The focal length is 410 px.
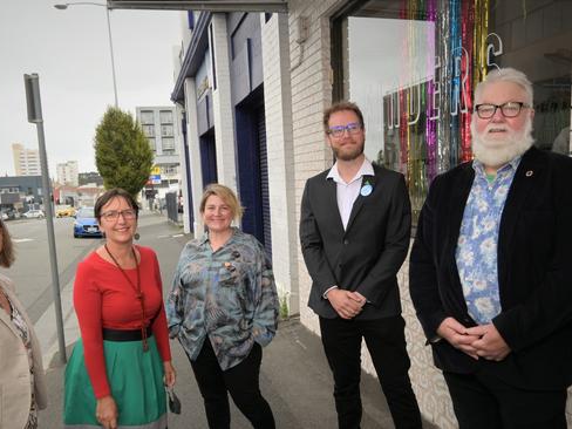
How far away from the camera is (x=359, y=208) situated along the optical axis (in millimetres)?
2366

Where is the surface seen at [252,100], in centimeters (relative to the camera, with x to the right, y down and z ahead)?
(-65, -221, 794)

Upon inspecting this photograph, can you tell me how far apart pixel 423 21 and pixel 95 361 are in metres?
3.14

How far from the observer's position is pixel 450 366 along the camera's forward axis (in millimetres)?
1821

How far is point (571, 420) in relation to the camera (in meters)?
2.01

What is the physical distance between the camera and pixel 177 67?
18.8m

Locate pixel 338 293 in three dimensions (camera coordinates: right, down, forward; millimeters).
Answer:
(297, 452, 2354)

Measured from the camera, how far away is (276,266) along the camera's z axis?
603cm

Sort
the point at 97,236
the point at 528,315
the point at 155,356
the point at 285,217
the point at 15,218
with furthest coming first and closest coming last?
the point at 15,218
the point at 97,236
the point at 285,217
the point at 155,356
the point at 528,315

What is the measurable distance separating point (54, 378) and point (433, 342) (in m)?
3.93

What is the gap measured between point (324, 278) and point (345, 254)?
0.20m

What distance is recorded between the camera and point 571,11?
77.8 inches

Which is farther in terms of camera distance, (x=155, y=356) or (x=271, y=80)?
(x=271, y=80)

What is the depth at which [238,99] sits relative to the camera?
324 inches

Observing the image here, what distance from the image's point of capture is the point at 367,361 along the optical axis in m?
3.81

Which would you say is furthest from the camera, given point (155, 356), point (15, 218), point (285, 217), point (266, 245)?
point (15, 218)

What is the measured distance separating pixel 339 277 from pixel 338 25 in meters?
2.78

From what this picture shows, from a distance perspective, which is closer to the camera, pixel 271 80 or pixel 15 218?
pixel 271 80

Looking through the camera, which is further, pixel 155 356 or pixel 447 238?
pixel 155 356

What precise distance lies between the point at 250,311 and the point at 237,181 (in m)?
6.35

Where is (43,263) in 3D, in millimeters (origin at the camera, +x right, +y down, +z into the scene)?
(-7083, 1423, 11890)

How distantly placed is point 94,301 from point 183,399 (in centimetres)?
199

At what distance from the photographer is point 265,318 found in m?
2.42
